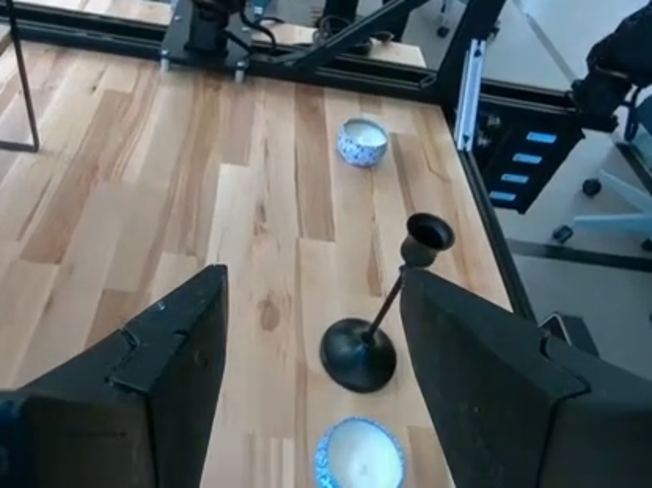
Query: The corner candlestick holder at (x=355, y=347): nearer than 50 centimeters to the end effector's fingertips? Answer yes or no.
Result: Yes.
